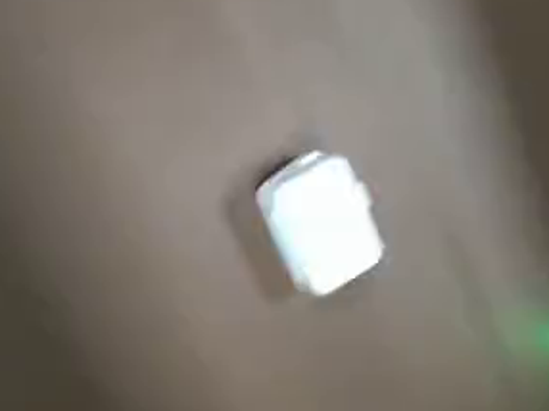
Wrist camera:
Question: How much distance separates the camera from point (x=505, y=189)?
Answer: Close to 874 millimetres.

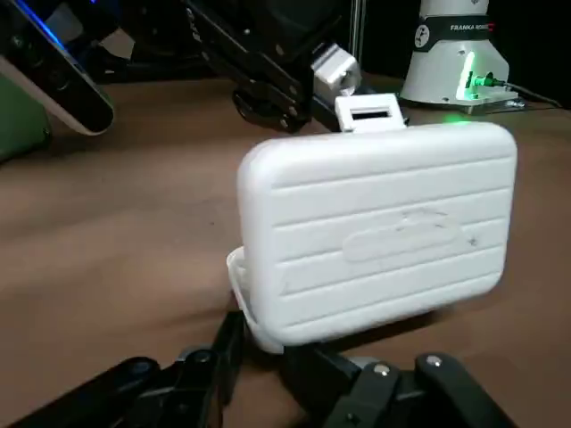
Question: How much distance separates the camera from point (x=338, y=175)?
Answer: Close to 104 millimetres.

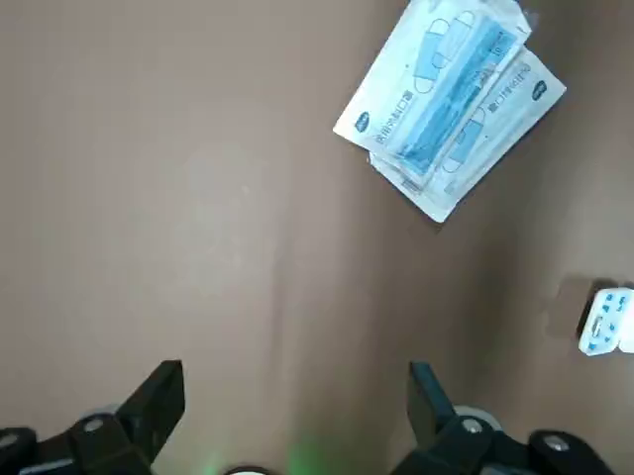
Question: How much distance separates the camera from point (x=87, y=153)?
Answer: Close to 529 millimetres.

